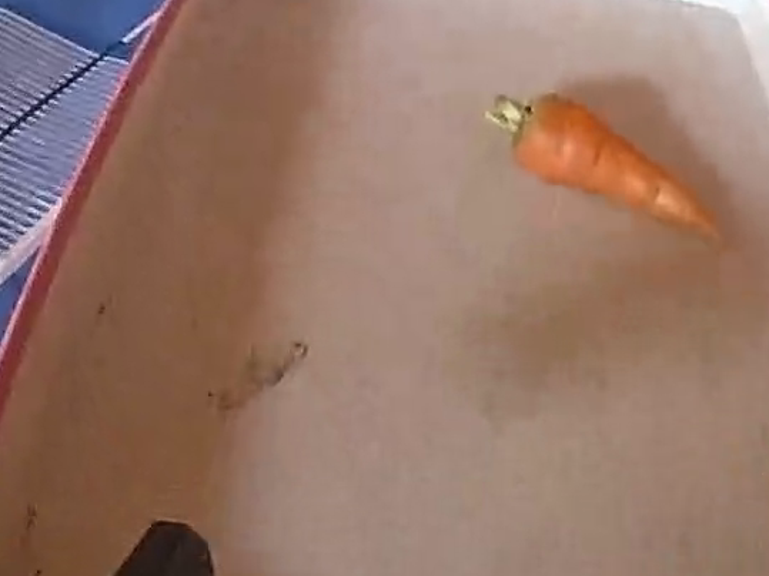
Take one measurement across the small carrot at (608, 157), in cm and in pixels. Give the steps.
Real span ~ 6.0 cm
Edge pixels: (485, 115), (686, 185)
Span in the image = sqrt((686 - 485)**2 + (185 - 115)**2) = 213 px
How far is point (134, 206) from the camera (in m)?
0.196
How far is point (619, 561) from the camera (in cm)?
16.5
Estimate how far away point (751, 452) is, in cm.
18.6
